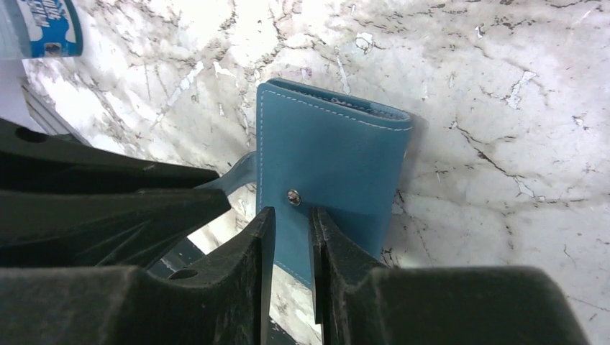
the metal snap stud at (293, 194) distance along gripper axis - 10 mm
